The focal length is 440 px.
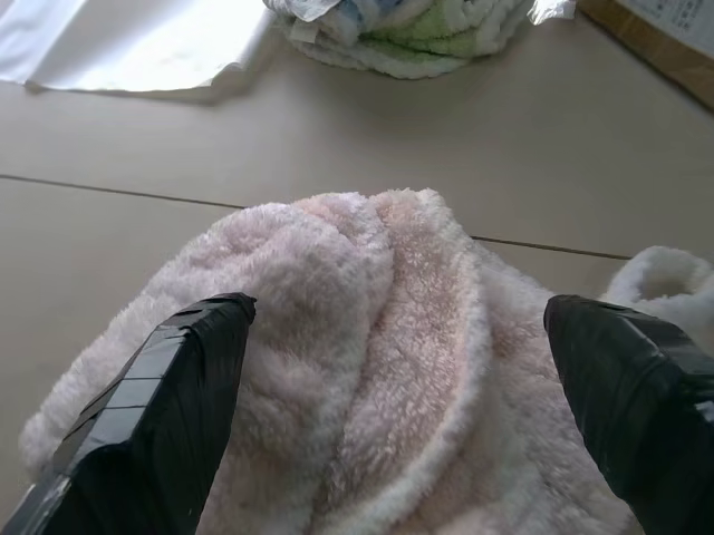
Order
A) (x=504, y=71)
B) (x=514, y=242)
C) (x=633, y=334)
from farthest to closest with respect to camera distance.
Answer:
(x=504, y=71), (x=514, y=242), (x=633, y=334)

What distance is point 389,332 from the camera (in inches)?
4.39

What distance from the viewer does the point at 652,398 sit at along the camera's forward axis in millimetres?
65

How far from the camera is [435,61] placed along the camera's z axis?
0.734ft

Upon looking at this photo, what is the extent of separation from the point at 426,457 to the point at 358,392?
20 mm

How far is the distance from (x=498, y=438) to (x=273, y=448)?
49 millimetres

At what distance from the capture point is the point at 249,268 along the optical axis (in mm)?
107

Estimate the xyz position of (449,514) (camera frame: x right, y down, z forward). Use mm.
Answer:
(20, 52, 92)

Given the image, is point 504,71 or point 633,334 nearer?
point 633,334

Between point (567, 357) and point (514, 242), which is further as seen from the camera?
point (514, 242)

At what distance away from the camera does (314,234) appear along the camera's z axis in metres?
0.112

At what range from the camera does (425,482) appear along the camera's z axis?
9.2 cm

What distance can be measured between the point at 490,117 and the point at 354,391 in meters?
0.166

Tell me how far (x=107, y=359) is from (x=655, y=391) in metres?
0.113

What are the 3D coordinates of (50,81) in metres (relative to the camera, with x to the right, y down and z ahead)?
(-0.187, -0.116, 0.272)

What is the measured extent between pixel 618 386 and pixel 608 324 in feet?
0.034

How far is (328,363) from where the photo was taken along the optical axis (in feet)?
0.325

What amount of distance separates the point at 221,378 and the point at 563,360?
0.069m

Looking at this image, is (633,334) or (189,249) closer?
(633,334)

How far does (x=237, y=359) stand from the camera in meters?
0.086

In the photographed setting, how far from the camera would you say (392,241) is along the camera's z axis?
0.406ft

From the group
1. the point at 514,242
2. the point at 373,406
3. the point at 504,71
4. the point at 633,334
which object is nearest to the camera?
the point at 633,334

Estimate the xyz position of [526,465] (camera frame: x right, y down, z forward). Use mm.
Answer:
(38, 43, 96)
